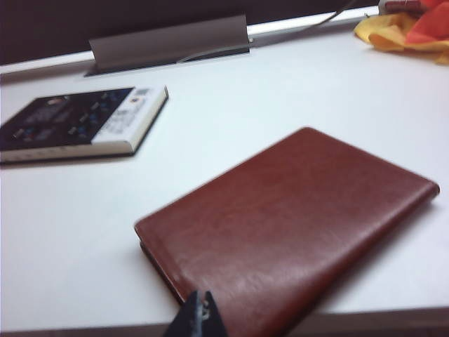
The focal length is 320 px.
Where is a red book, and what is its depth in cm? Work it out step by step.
Location: (287, 225)
Edge pixels: (176, 298), (403, 169)
Size in the image = sqrt((403 - 176)^2 + (298 - 169)^2) = 261 px
Physical size ≈ 21.6 cm
Distance from the camera = focal length * physical size / size in the image = 320 * 21.6 / 261 = 26.5 cm
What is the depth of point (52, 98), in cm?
55.8
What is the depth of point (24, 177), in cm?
41.1
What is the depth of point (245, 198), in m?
0.28
